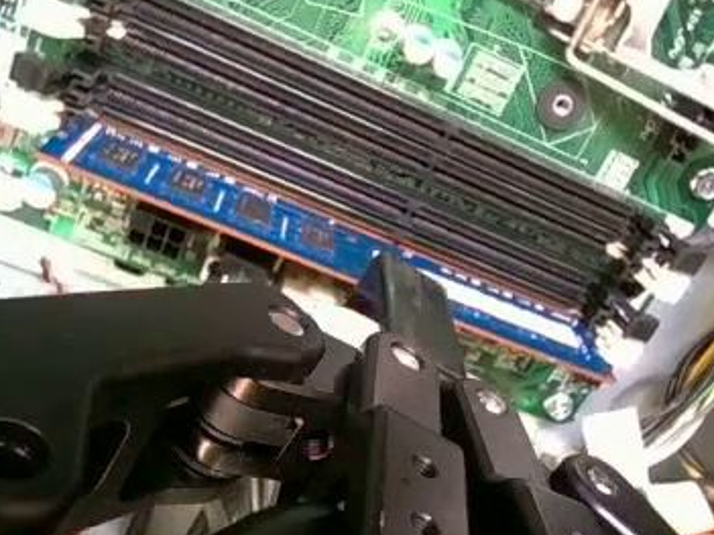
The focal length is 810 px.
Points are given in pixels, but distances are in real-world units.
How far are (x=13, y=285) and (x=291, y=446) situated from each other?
134mm

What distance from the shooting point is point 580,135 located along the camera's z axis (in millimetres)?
196

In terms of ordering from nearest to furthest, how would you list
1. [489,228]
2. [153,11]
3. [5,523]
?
[5,523], [153,11], [489,228]

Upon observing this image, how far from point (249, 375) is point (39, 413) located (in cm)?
3.3

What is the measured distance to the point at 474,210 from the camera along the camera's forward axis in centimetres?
20.2

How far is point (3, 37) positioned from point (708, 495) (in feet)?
0.698

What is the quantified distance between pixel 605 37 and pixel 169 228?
10.8 centimetres

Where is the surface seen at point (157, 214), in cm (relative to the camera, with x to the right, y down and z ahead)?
(-4.6, -1.2, 18.8)

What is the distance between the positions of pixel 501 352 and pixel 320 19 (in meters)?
0.099

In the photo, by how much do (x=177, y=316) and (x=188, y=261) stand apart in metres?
0.108

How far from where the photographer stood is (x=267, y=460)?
4.24 inches

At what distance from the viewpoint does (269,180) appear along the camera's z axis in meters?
0.191

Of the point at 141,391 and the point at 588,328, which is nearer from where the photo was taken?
the point at 141,391

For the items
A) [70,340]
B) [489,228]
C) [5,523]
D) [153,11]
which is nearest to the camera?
[5,523]

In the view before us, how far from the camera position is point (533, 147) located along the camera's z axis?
19.7cm

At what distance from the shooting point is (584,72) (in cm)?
19.0

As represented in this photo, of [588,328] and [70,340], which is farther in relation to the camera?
[588,328]

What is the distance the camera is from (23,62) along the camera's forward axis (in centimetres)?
16.8

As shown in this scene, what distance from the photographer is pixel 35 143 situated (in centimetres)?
19.3

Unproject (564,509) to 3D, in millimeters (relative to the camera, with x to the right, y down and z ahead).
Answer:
(26, 30, 97)

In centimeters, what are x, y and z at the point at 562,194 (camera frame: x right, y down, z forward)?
(5.0, -1.8, 19.7)

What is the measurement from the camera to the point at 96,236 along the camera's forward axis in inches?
8.02

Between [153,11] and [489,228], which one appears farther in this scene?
[489,228]
